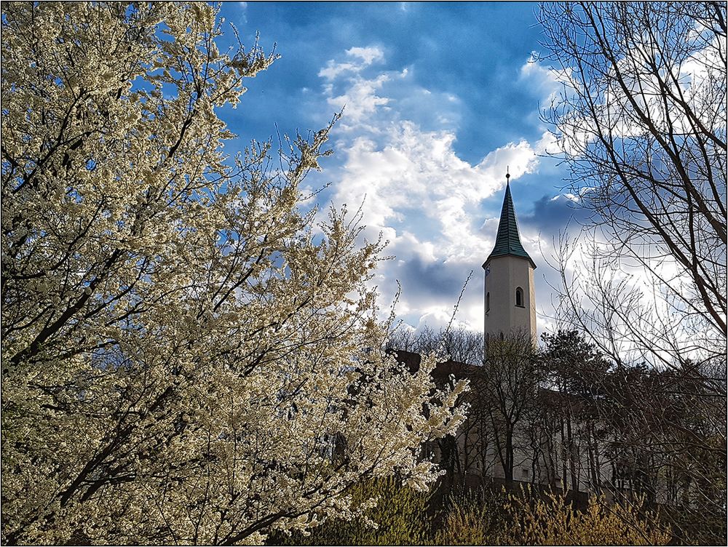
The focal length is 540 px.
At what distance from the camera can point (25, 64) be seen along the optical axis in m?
2.53

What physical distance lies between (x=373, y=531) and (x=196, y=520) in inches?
197

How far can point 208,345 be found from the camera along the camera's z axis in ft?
8.46

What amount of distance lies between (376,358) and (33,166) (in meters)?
2.18

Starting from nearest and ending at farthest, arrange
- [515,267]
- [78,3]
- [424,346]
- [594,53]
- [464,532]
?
[78,3], [594,53], [464,532], [424,346], [515,267]

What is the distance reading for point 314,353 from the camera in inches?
127

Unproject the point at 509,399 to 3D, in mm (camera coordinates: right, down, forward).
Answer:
(5372, 4649, 19984)

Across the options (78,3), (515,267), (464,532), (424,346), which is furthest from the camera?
(515,267)

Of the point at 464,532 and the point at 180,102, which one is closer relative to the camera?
the point at 180,102

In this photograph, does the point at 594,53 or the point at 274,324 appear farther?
the point at 594,53

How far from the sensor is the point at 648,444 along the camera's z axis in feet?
11.6

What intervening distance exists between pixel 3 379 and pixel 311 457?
1.47 metres

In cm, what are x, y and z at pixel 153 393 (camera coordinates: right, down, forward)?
(-100, 57, 257)

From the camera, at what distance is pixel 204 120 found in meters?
2.64

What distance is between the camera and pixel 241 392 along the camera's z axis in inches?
101

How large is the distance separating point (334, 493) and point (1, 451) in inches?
61.0

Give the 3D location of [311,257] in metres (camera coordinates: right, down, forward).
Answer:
(-0.30, -0.09, 3.13)

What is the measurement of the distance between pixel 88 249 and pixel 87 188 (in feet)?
0.88

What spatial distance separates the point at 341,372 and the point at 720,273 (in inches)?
94.5

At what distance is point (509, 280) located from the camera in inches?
1210

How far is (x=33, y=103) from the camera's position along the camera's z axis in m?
2.44

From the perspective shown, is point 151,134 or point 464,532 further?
point 464,532

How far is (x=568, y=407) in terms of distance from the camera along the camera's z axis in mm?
14914
